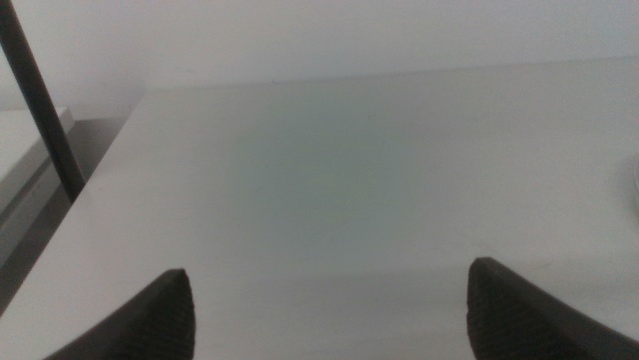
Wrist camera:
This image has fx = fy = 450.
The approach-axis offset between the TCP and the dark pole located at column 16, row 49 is 27.6cm.
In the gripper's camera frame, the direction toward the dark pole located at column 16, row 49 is up.
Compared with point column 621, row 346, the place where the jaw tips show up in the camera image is higher.
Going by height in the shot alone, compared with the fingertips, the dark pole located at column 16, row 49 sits higher.
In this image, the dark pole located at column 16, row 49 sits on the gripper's left.
